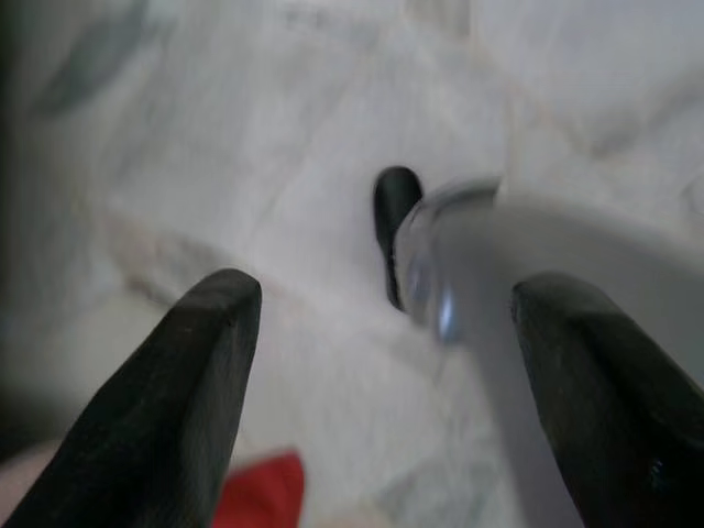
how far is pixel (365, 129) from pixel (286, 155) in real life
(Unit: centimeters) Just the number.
11.2
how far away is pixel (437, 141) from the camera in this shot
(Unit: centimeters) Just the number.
59.8
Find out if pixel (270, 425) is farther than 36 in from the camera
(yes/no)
no
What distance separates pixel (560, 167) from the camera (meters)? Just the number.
0.602
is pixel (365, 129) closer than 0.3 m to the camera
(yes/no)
no
